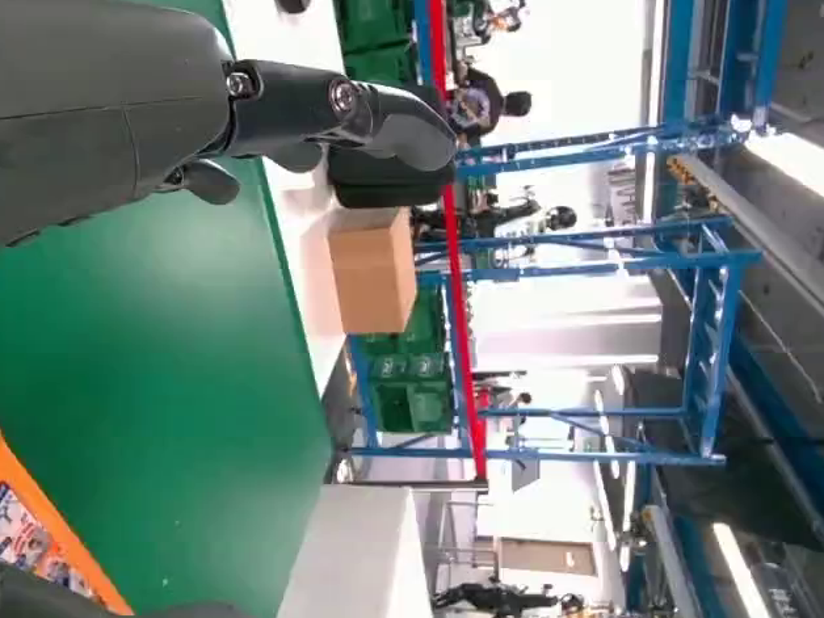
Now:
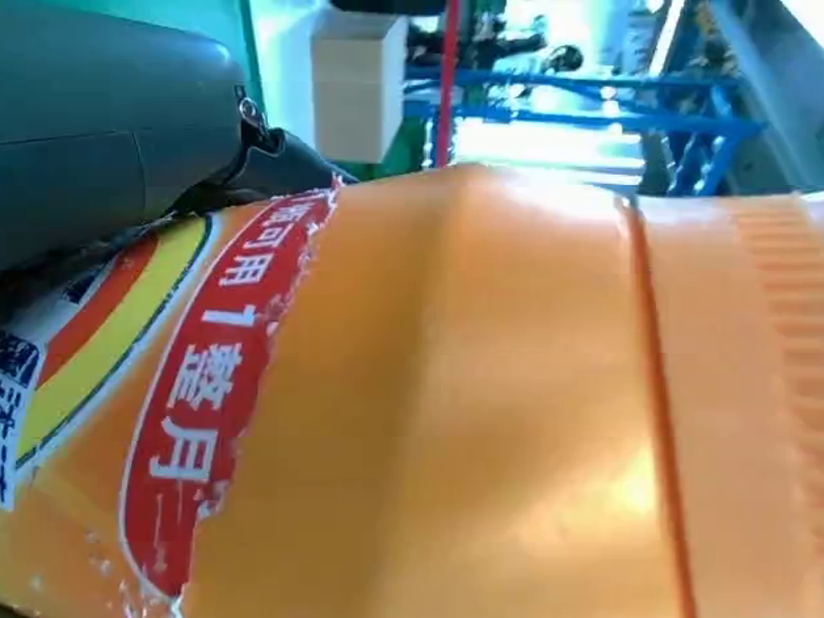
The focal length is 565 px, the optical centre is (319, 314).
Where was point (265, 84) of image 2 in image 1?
[293, 277]
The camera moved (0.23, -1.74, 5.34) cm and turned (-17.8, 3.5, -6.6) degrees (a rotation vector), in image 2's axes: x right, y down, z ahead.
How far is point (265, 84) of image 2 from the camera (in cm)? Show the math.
In image 1: (293, 277)
Lens distortion: small
With the camera's turn undone = (293, 277) rotated by (17.8, -3.5, 6.6) degrees = (270, 85)
Parallax in x = 270 - 265 = 5 px, too small to triangulate
Estimated depth ~ 72.7 cm
